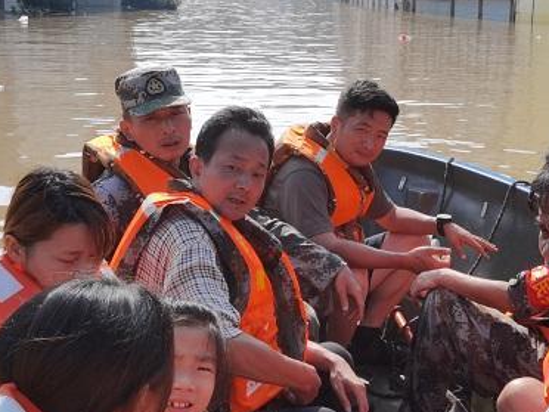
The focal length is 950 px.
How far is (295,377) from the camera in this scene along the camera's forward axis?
104 inches

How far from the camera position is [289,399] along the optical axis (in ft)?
9.60

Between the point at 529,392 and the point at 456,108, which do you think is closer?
the point at 529,392

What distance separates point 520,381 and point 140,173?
5.41ft

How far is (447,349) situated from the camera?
3.22 m

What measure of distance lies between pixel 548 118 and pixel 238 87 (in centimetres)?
499

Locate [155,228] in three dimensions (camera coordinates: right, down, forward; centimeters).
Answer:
(-32, 6, 261)

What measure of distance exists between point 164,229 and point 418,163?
10.4 ft

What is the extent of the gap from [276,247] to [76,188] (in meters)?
0.65

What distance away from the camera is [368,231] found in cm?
501

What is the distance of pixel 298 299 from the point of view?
9.55 ft

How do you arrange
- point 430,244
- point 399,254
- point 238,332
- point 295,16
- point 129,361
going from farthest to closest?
point 295,16
point 430,244
point 399,254
point 238,332
point 129,361

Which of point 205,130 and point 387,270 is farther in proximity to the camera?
point 387,270

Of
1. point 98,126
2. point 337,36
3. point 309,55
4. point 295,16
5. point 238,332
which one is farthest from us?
point 295,16

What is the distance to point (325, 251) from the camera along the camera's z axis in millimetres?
3563

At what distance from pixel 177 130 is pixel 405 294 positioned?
4.04 ft

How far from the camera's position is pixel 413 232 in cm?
462

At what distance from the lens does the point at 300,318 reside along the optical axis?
2908 mm

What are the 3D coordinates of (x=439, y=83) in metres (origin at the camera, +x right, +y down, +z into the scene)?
(2.64, -1.96, 15.09)

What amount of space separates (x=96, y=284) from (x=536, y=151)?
8.67 meters

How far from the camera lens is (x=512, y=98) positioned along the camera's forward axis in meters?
13.3

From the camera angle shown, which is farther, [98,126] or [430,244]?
[98,126]

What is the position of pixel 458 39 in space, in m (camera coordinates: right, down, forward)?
(4.84, -4.40, 24.81)
